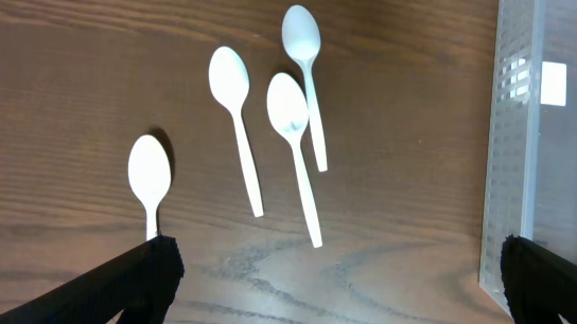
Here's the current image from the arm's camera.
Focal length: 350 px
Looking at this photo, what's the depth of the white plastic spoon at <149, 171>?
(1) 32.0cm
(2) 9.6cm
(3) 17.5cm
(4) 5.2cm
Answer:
1
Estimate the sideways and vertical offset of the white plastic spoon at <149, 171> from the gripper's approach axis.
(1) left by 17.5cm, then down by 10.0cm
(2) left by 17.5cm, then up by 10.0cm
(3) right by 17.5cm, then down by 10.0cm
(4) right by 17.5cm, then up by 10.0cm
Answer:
1
